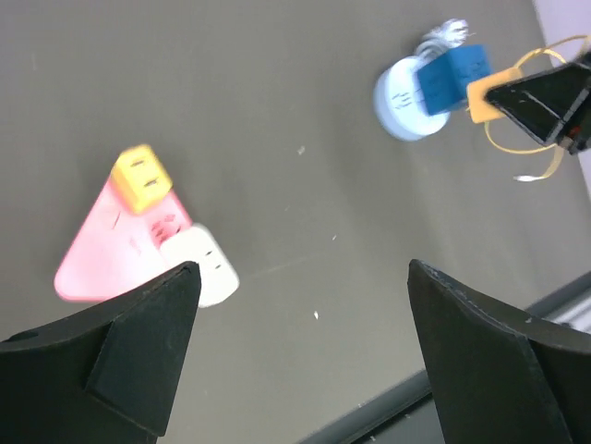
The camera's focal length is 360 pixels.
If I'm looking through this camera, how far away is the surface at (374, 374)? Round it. 0.43 meters
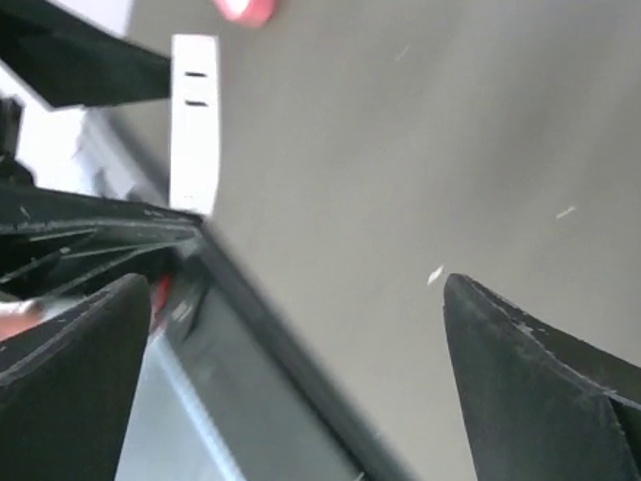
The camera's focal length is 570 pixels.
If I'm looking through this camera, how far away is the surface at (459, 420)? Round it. 0.35 meters
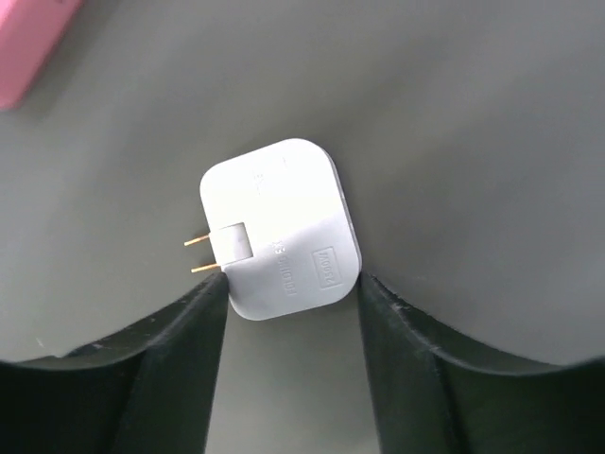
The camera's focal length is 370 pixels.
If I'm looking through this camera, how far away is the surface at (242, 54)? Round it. 0.16 meters
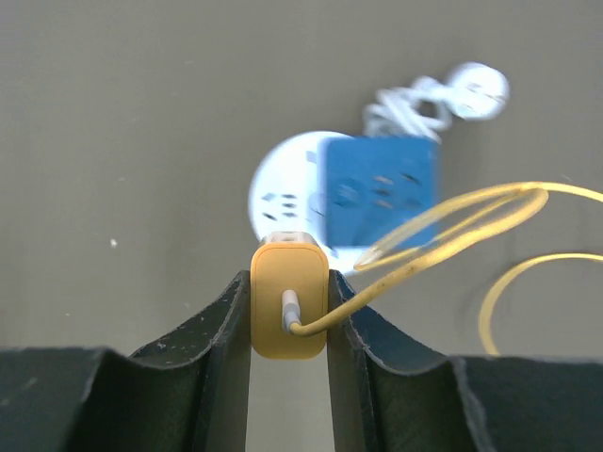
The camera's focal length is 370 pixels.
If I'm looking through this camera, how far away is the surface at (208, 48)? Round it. 0.29 meters
